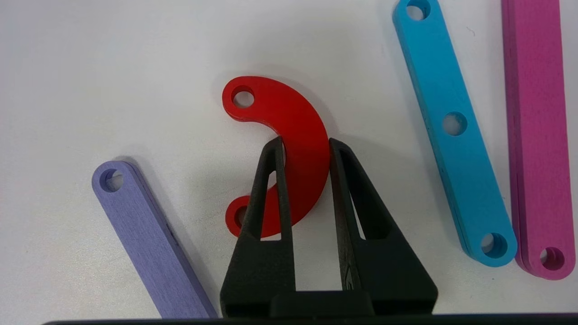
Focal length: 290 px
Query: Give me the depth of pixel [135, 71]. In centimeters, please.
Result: From the lens, pixel [135, 71] is about 13.8 centimetres away.
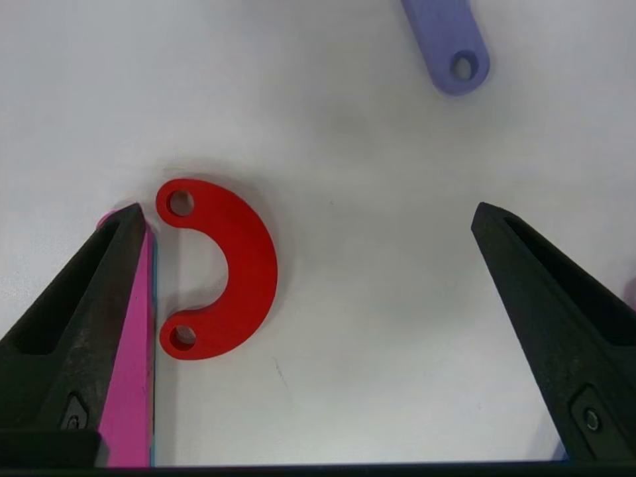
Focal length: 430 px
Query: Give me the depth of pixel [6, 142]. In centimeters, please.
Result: From the lens, pixel [6, 142] is about 15.3 centimetres away.
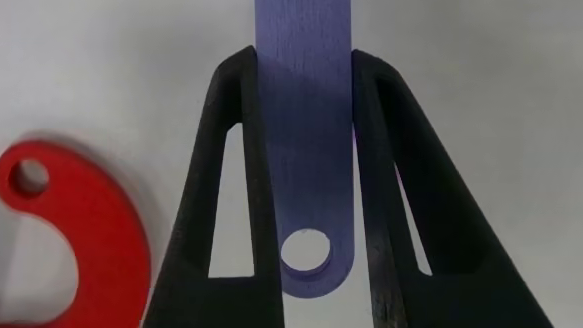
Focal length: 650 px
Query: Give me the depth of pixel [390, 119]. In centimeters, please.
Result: From the lens, pixel [390, 119] is about 11.7 centimetres away.
